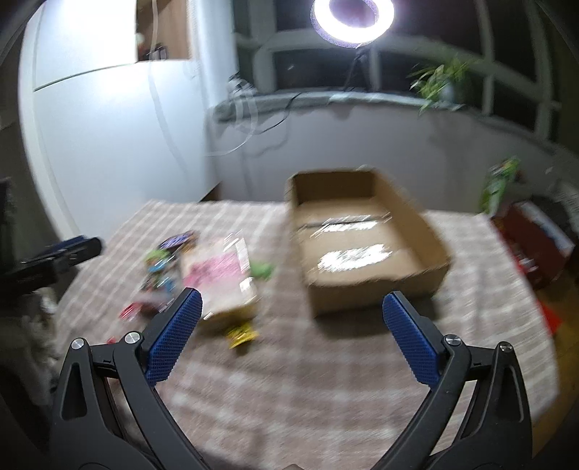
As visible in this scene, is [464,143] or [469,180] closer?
[464,143]

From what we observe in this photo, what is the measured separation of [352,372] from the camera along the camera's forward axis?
165mm

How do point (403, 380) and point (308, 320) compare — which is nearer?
point (403, 380)

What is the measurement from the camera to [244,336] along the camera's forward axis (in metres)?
0.196

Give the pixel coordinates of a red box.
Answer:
(535,246)

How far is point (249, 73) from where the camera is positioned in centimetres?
111.6

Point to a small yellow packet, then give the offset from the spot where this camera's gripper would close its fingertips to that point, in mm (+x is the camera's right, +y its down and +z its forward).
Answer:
(241,334), offset (-50, 68, 71)

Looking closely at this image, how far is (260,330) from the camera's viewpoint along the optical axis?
21.3 cm

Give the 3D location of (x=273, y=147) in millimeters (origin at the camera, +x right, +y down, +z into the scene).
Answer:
(-60, -287, 751)

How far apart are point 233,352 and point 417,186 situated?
78.0 cm

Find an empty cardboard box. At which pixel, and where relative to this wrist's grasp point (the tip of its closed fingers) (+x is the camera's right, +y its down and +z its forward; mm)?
(362,238), offset (104, -22, 190)

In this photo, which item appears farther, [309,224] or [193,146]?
[193,146]

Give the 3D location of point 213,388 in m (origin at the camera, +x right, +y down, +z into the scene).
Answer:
(-0.072, 0.148, 0.159)

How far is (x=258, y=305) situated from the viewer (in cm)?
24.2

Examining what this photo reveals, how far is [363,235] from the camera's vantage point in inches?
12.74

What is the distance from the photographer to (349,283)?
7.08 inches

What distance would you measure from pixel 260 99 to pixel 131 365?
778 mm

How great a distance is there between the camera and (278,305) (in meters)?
0.241

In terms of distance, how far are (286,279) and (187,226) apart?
23.2 centimetres

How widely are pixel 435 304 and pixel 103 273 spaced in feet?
1.681
